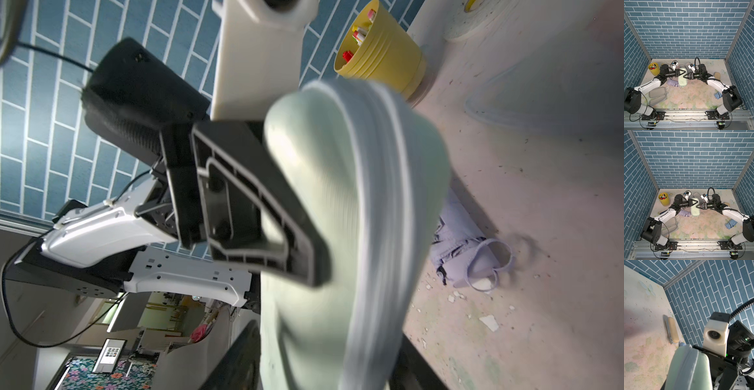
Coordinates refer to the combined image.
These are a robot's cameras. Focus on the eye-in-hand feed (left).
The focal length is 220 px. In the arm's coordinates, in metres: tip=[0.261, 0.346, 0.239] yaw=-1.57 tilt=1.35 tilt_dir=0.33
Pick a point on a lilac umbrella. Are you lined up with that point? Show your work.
Lilac umbrella: pixel (468, 249)
Spot straight below the gripper: (526, 369)
Offset right in the picture ≈ 0.008 m (as if seen from straight overhead; perspective puts the point's pixel left of the landing spot)
Offset up in the picture ≈ 0.098 m
Picture right, in the arm's axes = (cos(yaw), sin(yaw)) = (cos(-1.57), sin(-1.57)) = (0.001, -1.000)
Picture up, in the arm's axes = (-sin(yaw), cos(yaw)) = (1.000, 0.001)
Move = offset right × picture right + offset up × picture up = 0.008 × (0.001, -1.000) + 0.098 × (1.000, 0.001) = (0.098, -0.008) m
Target = tip + move = (0.261, 0.346) + (0.098, -0.008) = (0.359, 0.338) m
Distance to move = √(0.098² + (-0.008)²) = 0.098 m
Lined up (within 0.02 m)? 0.098 ≥ 0.02, so no
